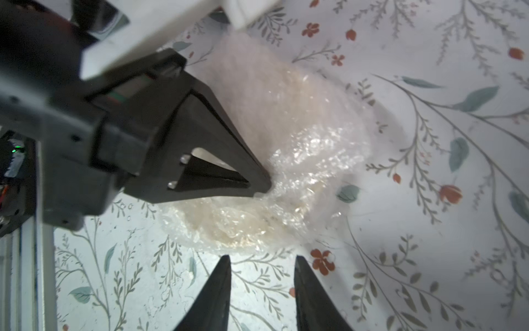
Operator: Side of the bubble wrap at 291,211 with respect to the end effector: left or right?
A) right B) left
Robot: A
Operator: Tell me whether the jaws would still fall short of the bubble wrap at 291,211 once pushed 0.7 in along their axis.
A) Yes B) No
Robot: A
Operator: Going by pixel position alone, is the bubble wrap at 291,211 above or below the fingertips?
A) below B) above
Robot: B
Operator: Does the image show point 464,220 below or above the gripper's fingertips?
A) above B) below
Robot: A
